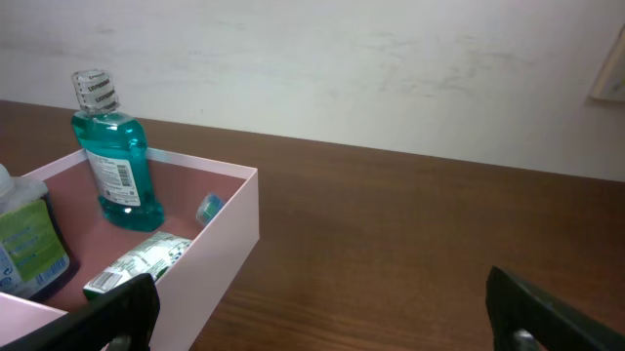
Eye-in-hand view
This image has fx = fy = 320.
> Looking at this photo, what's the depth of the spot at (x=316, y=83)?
Roughly 57.9 cm from the viewpoint.
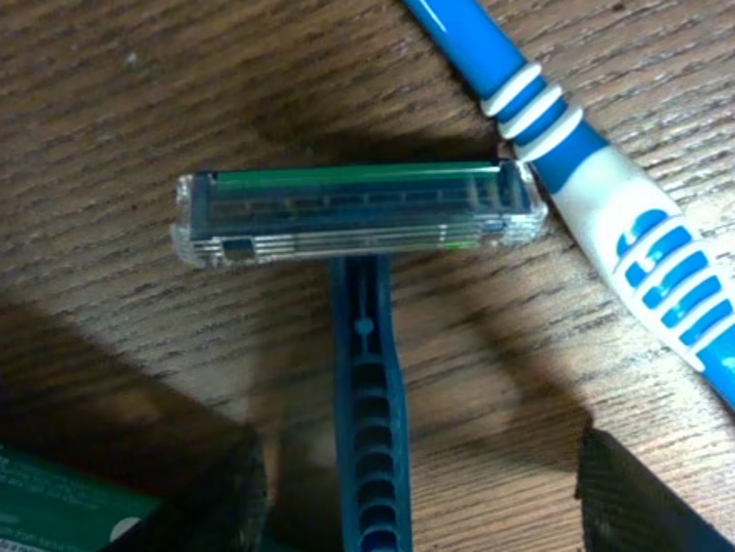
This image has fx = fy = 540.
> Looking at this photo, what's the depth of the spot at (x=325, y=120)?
Roughly 7.1 cm from the viewpoint.
